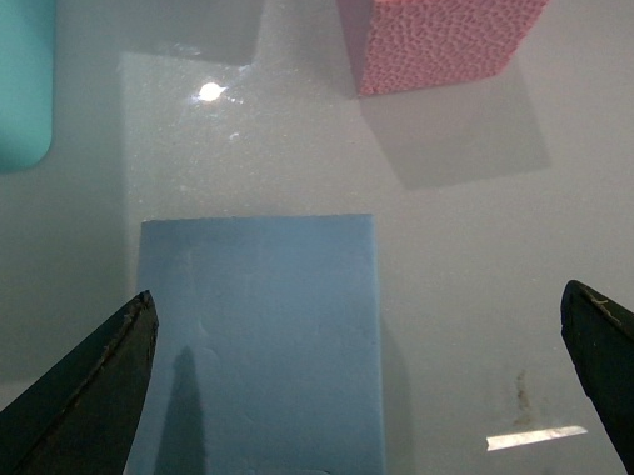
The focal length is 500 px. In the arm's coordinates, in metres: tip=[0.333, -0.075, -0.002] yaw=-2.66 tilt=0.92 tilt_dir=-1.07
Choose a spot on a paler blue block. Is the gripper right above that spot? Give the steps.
Paler blue block: at (265, 384)
Spot straight below the gripper: (336, 301)
Gap right in the image: about -0.016 m
Gap up in the image: about -0.018 m
Image right, in the arm's axes = (cos(yaw), sin(yaw)) = (cos(-2.66), sin(-2.66)) = (-0.886, -0.463)
Image up, in the arm's axes = (-sin(yaw), cos(yaw)) = (0.463, -0.886)
Move = gap right * image right + gap up * image up = -0.016 * (-0.886, -0.463) + (-0.018) * (0.463, -0.886) = (0.006, 0.023) m
Goal = tip + move = (0.333, -0.075) + (0.006, 0.023) = (0.339, -0.052) m
Distance to move = sqrt(0.006^2 + 0.023^2) = 0.024 m
Lined up (within 0.02 m)? 0.024 >= 0.02, so no
